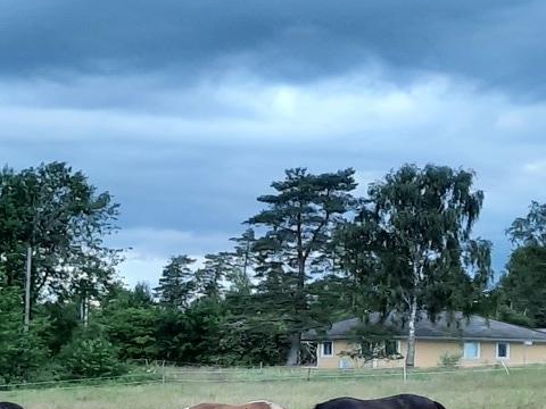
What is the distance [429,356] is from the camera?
6035 cm

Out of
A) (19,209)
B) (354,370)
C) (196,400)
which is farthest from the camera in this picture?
(19,209)

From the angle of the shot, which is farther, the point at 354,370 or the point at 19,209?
the point at 19,209

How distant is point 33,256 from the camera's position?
65330 mm

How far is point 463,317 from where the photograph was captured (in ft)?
180

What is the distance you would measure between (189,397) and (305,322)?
102 ft

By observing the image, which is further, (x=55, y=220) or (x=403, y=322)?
(x=55, y=220)

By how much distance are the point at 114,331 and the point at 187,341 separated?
468 centimetres

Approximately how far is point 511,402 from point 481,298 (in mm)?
28992

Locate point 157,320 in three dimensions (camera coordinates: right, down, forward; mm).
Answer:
(-7399, 7492, 66888)

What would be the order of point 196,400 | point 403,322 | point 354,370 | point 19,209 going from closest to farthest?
1. point 196,400
2. point 354,370
3. point 403,322
4. point 19,209

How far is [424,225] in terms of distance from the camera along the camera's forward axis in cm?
5197

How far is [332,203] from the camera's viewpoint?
65.2m

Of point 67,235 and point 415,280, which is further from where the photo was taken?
point 67,235

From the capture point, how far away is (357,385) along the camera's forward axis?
3627cm

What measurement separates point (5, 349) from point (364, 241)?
18575mm

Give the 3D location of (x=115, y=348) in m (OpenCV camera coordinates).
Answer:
(-8.07, 7.39, 53.46)

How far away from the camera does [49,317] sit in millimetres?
61226

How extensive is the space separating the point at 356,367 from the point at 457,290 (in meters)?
7.39

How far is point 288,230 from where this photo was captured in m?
65.3

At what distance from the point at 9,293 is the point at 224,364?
53.2 feet

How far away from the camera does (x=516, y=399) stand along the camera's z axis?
25745 mm

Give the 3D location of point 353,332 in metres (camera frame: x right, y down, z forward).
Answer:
(4.38, 6.98, 56.61)
